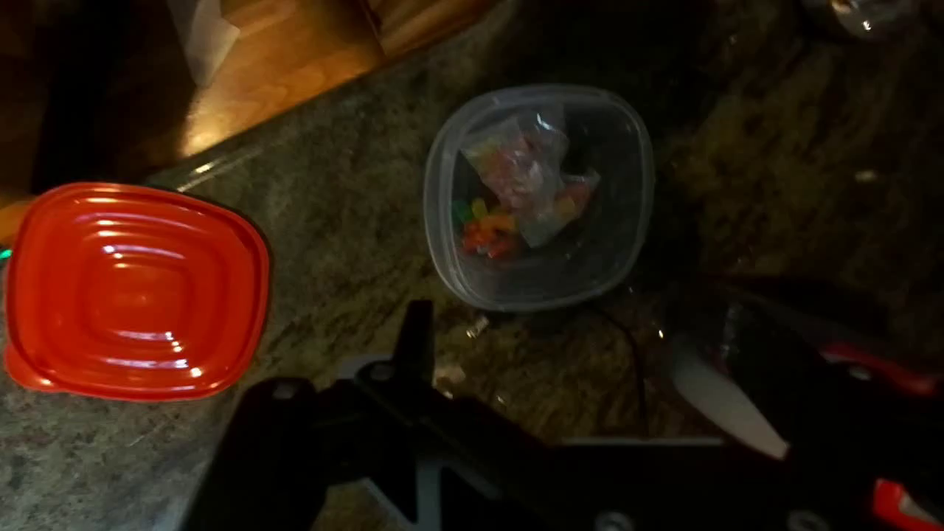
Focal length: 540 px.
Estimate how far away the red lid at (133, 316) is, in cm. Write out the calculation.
Real size ≈ 15.5 cm
Endpoints: (125, 399), (146, 188)
Size in the image = sqrt((146 - 125)^2 + (399 - 188)^2) = 212 px
Distance = focal length * real size / size in the image = 540 * 15.5 / 212 = 39.5 cm
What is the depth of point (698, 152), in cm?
51.1
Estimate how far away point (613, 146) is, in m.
0.408
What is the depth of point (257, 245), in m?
0.396
